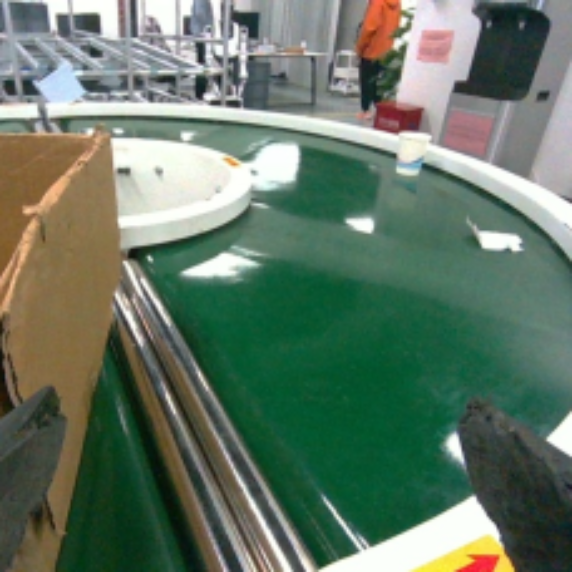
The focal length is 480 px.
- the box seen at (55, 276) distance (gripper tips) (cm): 18.7
